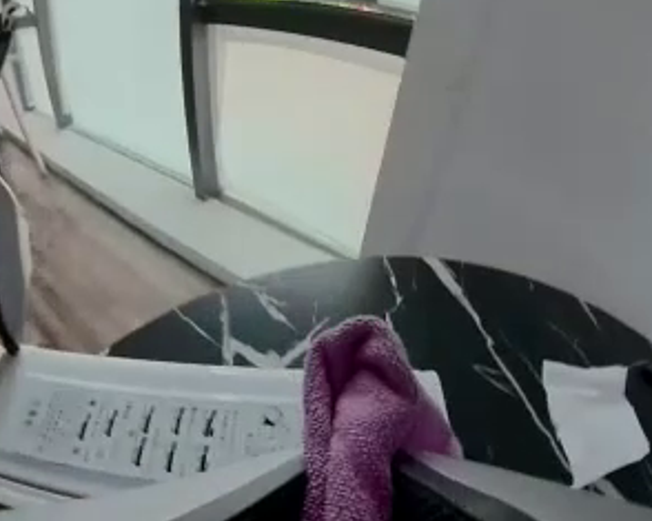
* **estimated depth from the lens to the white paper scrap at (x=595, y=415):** 9.0 inches
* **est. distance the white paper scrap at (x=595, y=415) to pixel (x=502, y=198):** 17.2 inches
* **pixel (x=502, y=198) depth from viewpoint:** 22.5 inches
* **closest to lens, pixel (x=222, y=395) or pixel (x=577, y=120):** Pixel (x=222, y=395)
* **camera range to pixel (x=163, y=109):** 60.5 inches
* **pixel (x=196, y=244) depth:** 53.7 inches
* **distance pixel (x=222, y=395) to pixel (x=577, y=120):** 23.8 inches
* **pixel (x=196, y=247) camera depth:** 53.4 inches
